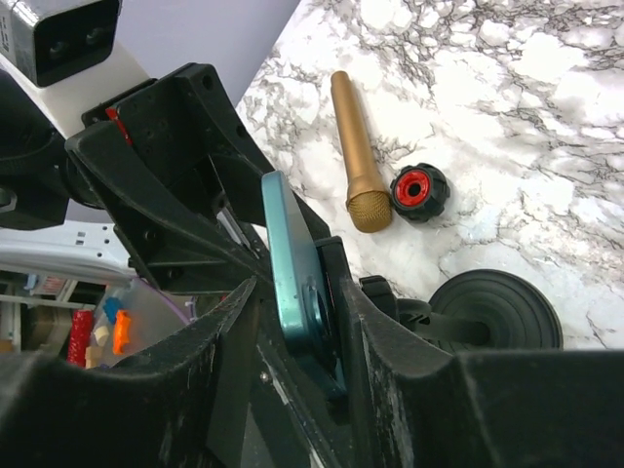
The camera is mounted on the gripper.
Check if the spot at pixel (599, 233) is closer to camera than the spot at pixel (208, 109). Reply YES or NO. NO
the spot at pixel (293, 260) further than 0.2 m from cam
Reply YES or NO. NO
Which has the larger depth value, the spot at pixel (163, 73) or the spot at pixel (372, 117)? spot at pixel (163, 73)
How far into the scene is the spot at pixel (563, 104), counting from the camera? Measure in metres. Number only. 0.331
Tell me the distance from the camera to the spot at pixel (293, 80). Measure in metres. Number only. 0.609
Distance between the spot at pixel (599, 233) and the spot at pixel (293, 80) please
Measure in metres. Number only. 0.475
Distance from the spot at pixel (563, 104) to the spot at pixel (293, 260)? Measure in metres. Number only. 0.336
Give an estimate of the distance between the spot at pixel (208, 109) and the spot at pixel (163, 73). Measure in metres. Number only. 0.531
